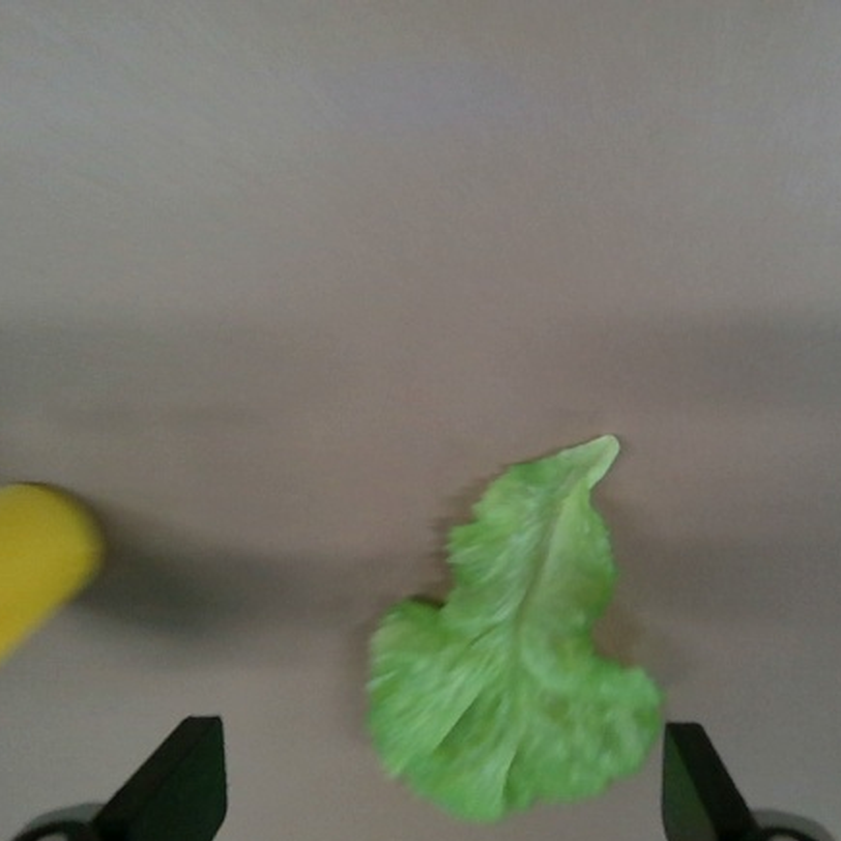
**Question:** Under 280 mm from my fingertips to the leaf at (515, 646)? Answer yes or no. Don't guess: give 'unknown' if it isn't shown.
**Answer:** Yes

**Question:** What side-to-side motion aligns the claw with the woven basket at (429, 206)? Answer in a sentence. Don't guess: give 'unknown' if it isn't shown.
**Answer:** unknown

